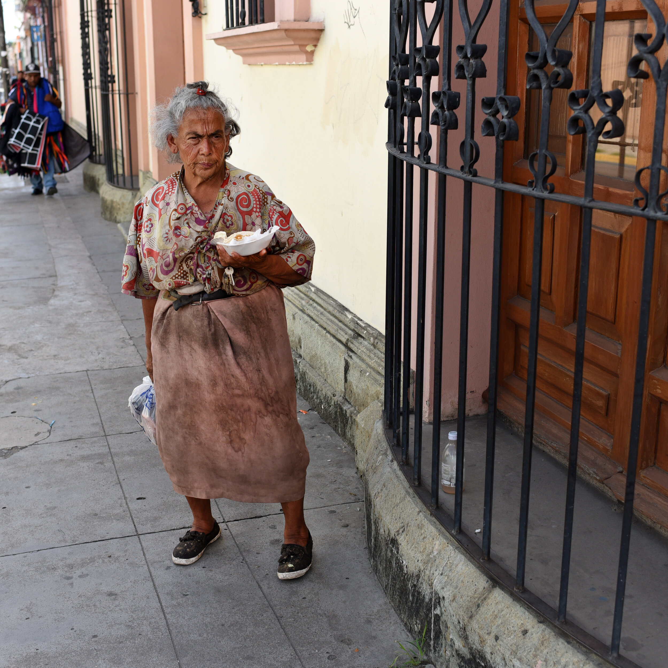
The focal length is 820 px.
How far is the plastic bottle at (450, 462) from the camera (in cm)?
307.8
